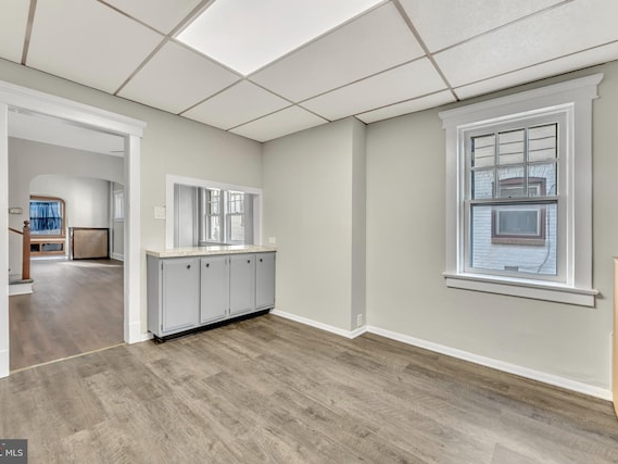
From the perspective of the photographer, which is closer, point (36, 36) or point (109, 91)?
point (36, 36)

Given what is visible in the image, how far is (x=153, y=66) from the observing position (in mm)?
2283

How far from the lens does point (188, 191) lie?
6.33 metres

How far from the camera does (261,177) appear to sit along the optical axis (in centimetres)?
431

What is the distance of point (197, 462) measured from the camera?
150 cm

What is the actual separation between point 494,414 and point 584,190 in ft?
5.93

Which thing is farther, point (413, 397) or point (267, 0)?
point (413, 397)

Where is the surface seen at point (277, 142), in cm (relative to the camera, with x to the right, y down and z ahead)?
(-46, -127, 411)

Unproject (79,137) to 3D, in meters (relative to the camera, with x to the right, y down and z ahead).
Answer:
(-4.22, -1.74, 5.19)

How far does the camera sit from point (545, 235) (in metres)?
2.57

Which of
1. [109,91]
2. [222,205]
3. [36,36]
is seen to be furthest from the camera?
[222,205]

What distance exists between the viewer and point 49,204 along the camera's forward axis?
9670 mm

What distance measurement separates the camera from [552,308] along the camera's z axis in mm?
2436

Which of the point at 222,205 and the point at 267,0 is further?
the point at 222,205

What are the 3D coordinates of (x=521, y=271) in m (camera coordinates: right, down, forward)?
(1.91, 0.35, 2.67)

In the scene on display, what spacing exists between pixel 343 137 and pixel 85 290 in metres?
5.38

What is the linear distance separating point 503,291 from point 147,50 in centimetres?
348

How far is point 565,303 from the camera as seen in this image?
2381 mm

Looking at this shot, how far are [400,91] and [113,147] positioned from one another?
19.1 feet

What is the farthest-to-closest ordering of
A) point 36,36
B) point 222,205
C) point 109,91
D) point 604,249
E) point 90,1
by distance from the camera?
1. point 222,205
2. point 109,91
3. point 604,249
4. point 36,36
5. point 90,1

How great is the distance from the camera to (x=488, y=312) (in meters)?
2.72

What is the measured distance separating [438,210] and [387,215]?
1.81 ft

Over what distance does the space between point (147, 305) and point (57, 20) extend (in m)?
2.53
